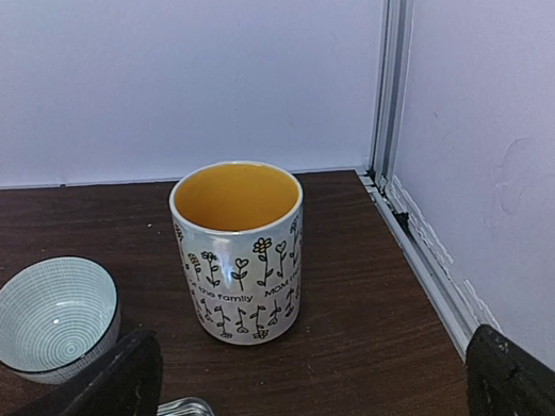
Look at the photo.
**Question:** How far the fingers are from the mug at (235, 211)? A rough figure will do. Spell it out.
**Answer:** One hundred ninety-one millimetres.

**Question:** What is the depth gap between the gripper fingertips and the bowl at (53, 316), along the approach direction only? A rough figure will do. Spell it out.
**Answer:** Ninety-three millimetres.

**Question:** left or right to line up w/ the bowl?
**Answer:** Left.

